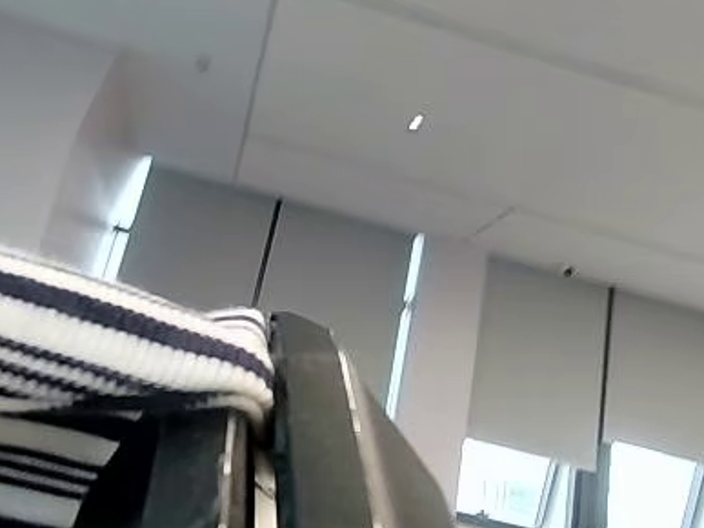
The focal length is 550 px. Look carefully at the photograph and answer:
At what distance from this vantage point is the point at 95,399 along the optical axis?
6.2 centimetres

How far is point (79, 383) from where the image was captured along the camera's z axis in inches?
2.39

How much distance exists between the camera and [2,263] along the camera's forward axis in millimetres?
61

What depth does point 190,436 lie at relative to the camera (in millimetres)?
59

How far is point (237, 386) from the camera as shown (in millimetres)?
64

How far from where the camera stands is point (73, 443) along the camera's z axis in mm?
72

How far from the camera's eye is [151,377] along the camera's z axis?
6.2 cm

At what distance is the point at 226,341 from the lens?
0.067 meters
